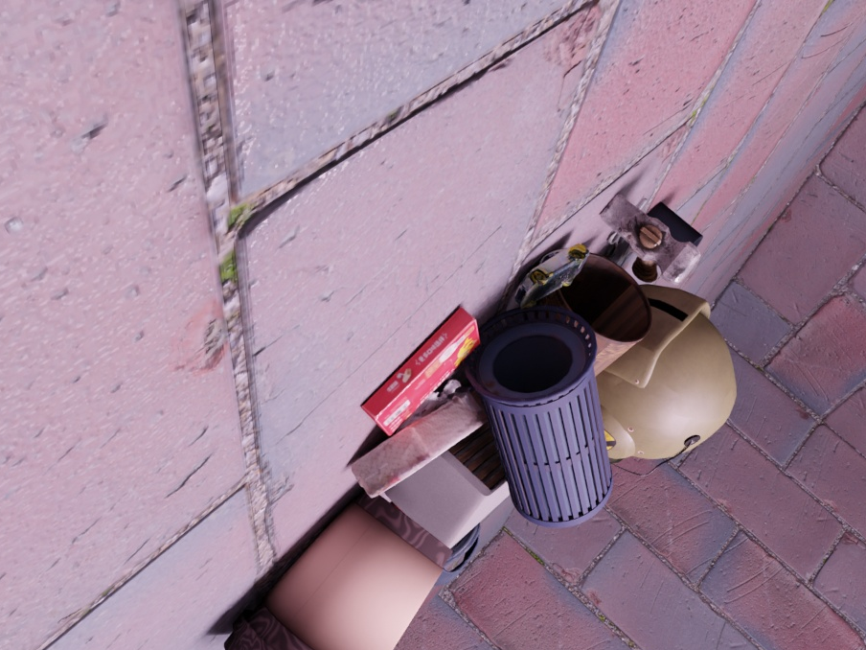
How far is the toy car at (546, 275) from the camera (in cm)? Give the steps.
Opposite edges: (514, 293), (589, 253)
Physical size ≈ 9.2 cm
Size in pixels = sqrt((589 - 514)^2 + (293 - 253)^2) = 85 px
Focal length ≈ 880 px
Distance = focal length * physical size / size in pixels = 880 * 9.2 / 85 = 95.2 cm
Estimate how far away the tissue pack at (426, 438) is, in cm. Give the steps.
Opposite edges: (359, 486), (479, 401)
Physical size ≈ 16.1 cm
Size in pixels = sqrt((479 - 359)^2 + (486 - 401)^2) = 147 px
Distance = focal length * physical size / size in pixels = 880 * 16.1 / 147 = 96.4 cm
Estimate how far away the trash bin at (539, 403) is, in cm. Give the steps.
Opposite edges: (528, 307), (553, 526)
Physical size ≈ 24.9 cm
Size in pixels = sqrt((553 - 528)^2 + (526 - 307)^2) = 220 px
Distance = focal length * physical size / size in pixels = 880 * 24.9 / 220 = 99.6 cm
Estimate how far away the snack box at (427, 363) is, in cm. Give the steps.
Opposite edges: (475, 319), (374, 422)
Physical size ≈ 14.0 cm
Size in pixels = sqrt((475 - 374)^2 + (422 - 319)^2) = 144 px
Distance = focal length * physical size / size in pixels = 880 * 14.0 / 144 = 85.6 cm
